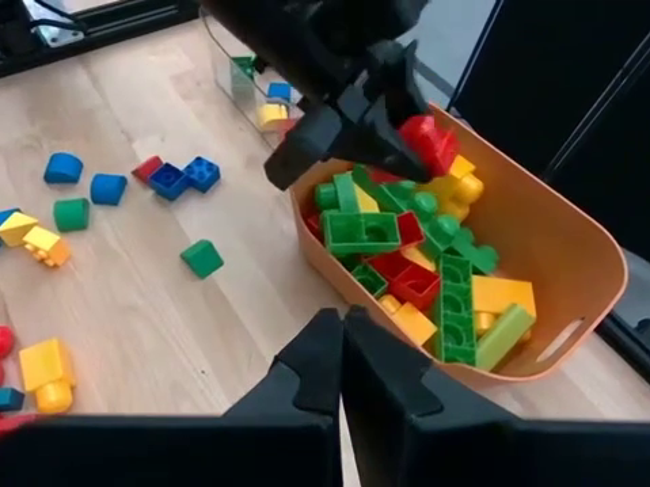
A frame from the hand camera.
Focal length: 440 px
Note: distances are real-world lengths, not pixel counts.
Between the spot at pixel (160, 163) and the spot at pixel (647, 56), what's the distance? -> ~1267 mm.
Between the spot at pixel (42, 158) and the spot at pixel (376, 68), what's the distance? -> ~436 mm.
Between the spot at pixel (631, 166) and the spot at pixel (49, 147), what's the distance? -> ~1518 mm.
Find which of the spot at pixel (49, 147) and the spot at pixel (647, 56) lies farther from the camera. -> The spot at pixel (647, 56).
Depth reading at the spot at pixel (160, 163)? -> ~512 mm.
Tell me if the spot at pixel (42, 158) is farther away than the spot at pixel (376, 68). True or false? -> True.
